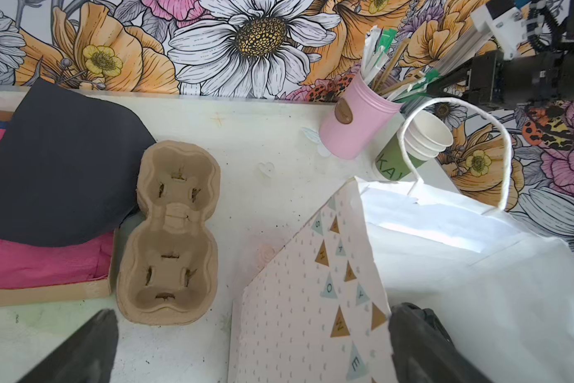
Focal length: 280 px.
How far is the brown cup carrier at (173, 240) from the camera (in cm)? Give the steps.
True span ≈ 21.5 cm
Opposite edges: (161, 325), (187, 143)
Span in the image = √((187 - 161)² + (325 - 143)²) = 184 px
Distance = focal length · true span / span in the image = 280 · 21.5 / 184 = 32.7 cm
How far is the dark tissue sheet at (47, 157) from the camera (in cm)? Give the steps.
True span ≈ 19.3 cm
Opposite edges: (20, 242), (69, 90)
Span in the image = √((69 - 20)² + (242 - 90)²) = 160 px
Distance = focal length · true span / span in the image = 280 · 19.3 / 160 = 33.8 cm
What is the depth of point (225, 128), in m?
0.553
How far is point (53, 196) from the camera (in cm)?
32.8
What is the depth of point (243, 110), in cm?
60.3
